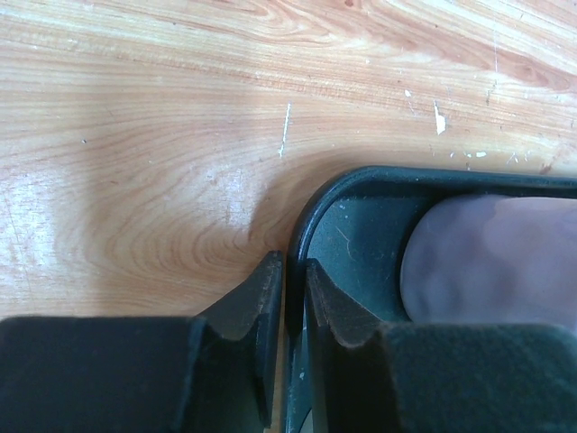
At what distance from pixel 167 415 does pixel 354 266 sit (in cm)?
14.8

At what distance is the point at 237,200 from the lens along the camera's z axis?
0.140 metres

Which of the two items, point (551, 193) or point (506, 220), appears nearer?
point (506, 220)

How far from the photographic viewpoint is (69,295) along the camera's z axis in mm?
117

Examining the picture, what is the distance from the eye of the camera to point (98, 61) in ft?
0.360

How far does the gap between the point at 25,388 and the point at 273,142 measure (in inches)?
4.85

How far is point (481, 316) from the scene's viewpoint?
5.58 inches

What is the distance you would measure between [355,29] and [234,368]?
0.496ft

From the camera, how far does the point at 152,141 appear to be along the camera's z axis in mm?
122

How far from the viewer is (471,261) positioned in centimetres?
15.0

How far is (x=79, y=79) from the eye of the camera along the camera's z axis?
0.355ft

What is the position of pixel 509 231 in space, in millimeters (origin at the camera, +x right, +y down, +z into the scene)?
(88, 5, 143)

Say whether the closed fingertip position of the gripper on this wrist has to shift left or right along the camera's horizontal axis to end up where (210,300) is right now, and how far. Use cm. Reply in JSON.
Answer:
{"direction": "left", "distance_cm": 3.3}

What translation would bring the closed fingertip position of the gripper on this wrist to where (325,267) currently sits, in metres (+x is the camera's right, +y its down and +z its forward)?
(0.016, 0.004, 0.015)

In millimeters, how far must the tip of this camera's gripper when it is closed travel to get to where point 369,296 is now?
54

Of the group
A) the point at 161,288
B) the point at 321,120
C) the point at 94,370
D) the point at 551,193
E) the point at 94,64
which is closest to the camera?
the point at 94,370

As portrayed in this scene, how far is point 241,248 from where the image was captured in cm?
14.4

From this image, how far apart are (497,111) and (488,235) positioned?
102mm

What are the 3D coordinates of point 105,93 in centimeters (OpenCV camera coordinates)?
(-6.1, -4.1, 11.2)

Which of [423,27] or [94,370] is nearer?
[94,370]

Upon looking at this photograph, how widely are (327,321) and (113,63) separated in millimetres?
103

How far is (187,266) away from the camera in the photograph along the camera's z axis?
135mm

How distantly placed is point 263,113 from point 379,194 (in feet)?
0.225

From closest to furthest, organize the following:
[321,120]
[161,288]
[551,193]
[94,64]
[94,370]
[94,370], [94,64], [161,288], [321,120], [551,193]

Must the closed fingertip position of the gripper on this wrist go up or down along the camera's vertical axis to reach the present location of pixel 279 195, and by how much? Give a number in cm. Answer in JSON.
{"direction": "up", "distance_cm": 2.9}

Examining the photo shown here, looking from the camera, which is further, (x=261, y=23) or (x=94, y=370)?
(x=261, y=23)

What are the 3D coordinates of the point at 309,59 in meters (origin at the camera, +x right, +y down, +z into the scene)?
(0.006, -0.066, 0.145)
